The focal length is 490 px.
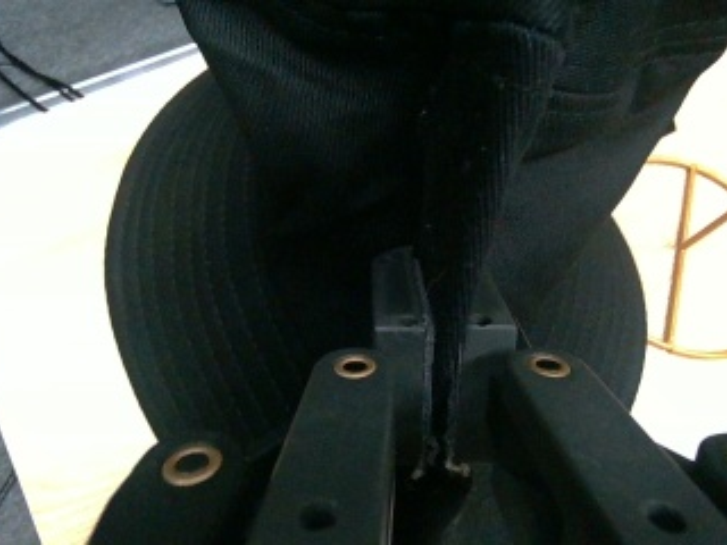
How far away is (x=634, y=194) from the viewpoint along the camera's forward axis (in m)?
0.361

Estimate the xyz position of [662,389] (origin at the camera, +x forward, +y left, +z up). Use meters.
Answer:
(0.305, -0.190, -0.074)

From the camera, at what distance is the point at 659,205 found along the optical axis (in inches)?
14.13

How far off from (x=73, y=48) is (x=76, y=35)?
45mm

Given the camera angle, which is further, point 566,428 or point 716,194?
point 716,194

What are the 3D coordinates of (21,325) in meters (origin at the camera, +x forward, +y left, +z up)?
(0.312, 0.213, -0.033)

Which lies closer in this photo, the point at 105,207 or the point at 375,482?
the point at 375,482

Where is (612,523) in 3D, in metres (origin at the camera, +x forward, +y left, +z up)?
(0.047, -0.024, -0.025)

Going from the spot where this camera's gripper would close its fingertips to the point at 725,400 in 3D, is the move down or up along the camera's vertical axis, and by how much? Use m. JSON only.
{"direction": "down", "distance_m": 0.074}

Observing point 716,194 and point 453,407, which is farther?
point 716,194

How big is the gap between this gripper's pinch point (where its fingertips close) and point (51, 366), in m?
0.281

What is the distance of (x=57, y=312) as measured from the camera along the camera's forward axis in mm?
315

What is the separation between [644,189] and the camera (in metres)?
0.363

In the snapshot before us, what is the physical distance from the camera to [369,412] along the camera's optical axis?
65 mm

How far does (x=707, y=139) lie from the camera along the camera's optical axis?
385mm

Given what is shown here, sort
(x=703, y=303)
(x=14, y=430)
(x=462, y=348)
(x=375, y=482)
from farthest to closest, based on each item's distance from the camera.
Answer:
(x=703, y=303) > (x=14, y=430) > (x=462, y=348) > (x=375, y=482)

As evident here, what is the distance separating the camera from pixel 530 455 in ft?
0.216

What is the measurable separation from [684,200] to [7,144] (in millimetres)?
498

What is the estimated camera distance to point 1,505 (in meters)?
0.844

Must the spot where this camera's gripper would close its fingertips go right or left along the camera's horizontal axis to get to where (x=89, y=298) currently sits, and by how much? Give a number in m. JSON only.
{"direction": "left", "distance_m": 0.188}

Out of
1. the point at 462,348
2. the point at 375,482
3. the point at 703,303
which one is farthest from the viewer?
the point at 703,303

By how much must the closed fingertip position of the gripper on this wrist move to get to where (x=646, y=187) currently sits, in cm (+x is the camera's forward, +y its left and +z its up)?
(25.0, -20.0, 7.2)

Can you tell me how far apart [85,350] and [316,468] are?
0.301 m

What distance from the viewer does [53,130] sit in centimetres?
36.7

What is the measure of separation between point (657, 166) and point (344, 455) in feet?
1.320

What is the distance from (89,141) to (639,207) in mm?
407

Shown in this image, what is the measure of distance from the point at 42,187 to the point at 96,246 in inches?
2.53
